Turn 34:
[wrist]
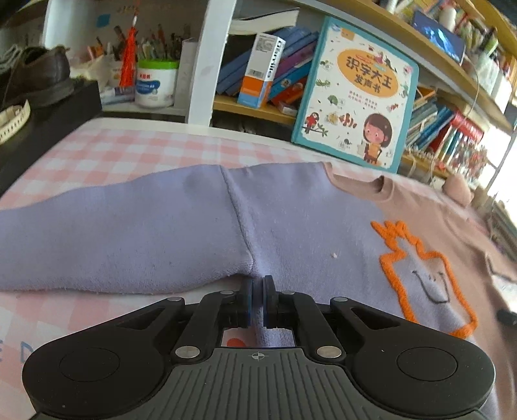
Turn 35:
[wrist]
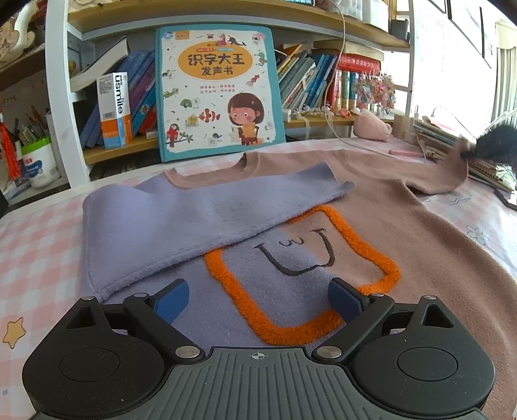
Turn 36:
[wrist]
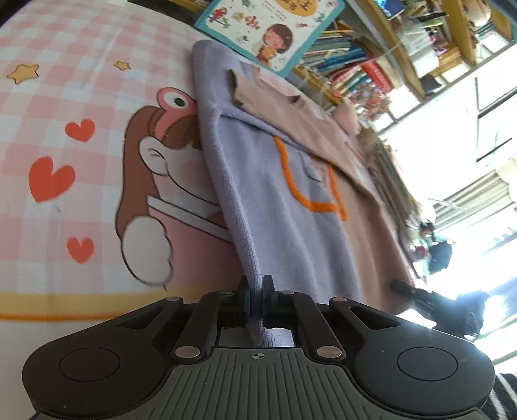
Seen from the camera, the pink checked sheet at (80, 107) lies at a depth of 0.137 metres.
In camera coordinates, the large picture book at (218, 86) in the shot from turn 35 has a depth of 0.401 metres.
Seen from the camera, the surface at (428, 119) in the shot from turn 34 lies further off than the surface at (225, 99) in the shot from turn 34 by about 0.079 metres.
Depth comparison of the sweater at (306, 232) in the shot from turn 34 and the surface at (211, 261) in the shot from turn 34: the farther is the sweater at (306, 232) in the shot from turn 34.
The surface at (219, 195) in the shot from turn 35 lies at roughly 0.280 metres from the camera.
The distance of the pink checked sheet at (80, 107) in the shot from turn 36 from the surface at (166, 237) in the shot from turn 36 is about 0.132 metres.
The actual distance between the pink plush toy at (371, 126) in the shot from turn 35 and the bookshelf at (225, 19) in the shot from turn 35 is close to 0.449 metres.
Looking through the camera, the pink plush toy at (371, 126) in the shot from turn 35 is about 0.537 metres away.
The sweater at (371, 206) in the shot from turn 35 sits 0.261 metres from the camera.
